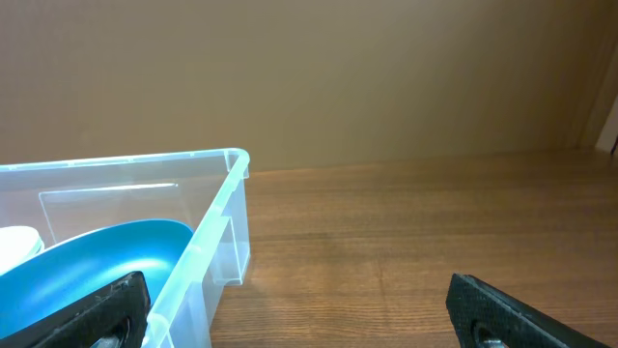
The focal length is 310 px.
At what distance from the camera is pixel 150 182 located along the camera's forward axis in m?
0.390

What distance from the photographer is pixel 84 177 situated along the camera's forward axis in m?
0.395

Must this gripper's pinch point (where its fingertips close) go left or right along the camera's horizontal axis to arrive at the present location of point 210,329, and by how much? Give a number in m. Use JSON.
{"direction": "left", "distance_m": 0.089}

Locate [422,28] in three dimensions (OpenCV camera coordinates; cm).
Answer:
(18.9, -23.5, 50.7)

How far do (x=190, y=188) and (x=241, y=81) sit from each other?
239 mm

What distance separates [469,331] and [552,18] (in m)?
0.623

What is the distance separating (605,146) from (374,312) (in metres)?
0.606

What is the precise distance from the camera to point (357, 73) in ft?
1.769

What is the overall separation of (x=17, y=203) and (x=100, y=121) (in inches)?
8.63

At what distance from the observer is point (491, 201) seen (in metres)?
0.456

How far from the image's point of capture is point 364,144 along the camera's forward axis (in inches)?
23.57

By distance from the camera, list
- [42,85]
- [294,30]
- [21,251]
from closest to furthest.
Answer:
[21,251]
[294,30]
[42,85]

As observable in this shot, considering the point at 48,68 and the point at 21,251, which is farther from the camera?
the point at 48,68

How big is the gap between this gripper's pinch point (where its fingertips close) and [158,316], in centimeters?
10.1

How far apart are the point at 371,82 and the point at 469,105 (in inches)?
7.42

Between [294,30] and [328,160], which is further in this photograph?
[328,160]

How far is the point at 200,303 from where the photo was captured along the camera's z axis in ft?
0.723

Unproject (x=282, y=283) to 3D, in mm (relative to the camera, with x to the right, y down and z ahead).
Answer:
(-26, 120, 339)

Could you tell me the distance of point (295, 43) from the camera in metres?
0.516

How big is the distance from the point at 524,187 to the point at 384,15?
13.71 inches

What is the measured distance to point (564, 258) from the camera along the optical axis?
1.118ft

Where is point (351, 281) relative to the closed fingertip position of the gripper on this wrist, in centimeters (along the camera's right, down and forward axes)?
(4.8, 8.1, 23.9)

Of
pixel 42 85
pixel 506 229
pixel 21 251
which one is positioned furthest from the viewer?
pixel 42 85

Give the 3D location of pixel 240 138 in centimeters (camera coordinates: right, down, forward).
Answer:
(-12.4, -6.5, 59.4)

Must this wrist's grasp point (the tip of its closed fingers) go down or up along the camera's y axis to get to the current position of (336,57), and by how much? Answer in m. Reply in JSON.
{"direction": "up", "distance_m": 0.229}

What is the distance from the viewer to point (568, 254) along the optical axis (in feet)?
1.136
